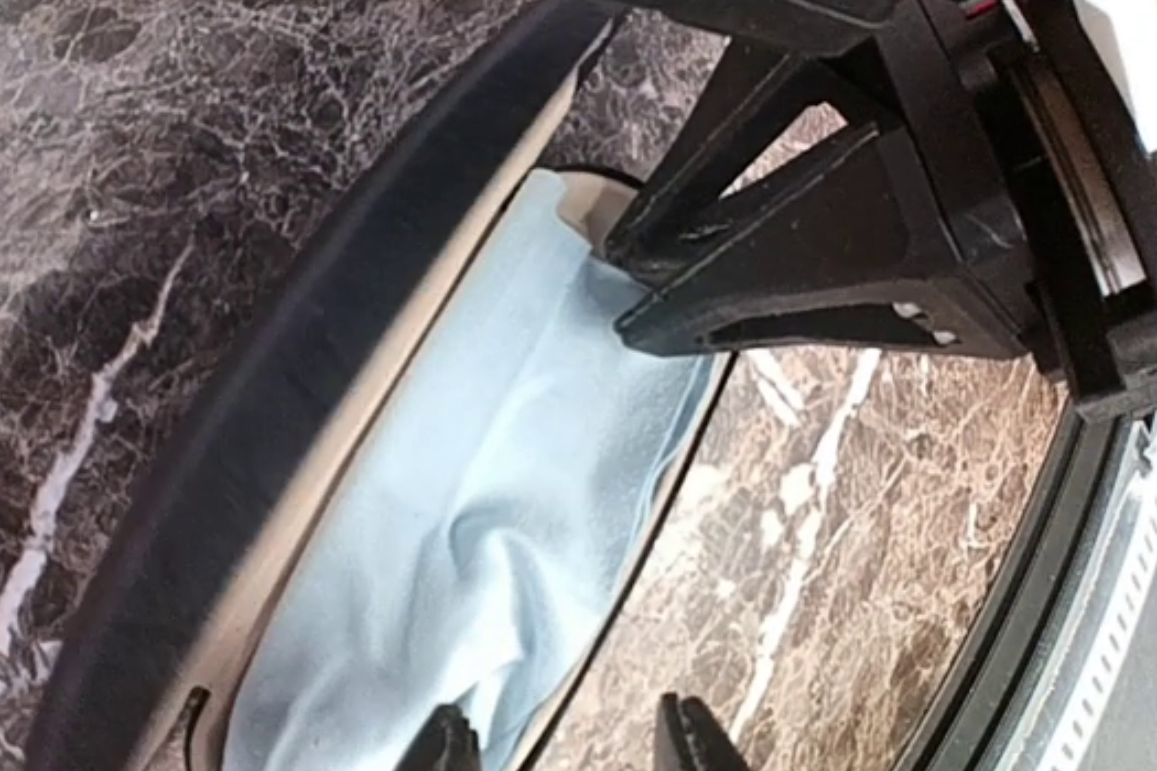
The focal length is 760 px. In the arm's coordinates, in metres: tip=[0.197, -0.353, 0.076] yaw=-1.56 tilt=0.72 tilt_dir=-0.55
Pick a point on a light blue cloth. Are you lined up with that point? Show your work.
Light blue cloth: at (461, 571)
Spot straight below the gripper: (460, 652)
Error right in the picture ≈ 0.001 m
Error up in the picture ≈ 0.016 m
Picture right, in the arm's axes = (cos(yaw), sin(yaw)) = (cos(-1.56), sin(-1.56)) = (0.011, -1.000)
Picture up, in the arm's axes = (-sin(yaw), cos(yaw)) = (1.000, 0.011)
Move = error right × picture right + error up × picture up = 0.001 × (0.011, -1.000) + 0.016 × (1.000, 0.011) = (0.016, -0.001) m
New position = tip + move = (0.197, -0.353) + (0.016, -0.001) = (0.213, -0.354) m
Length of the move = √(0.016² + (-0.001)²) = 0.016 m
Lined up (within 0.02 m)? 0.016 < 0.02, so yes
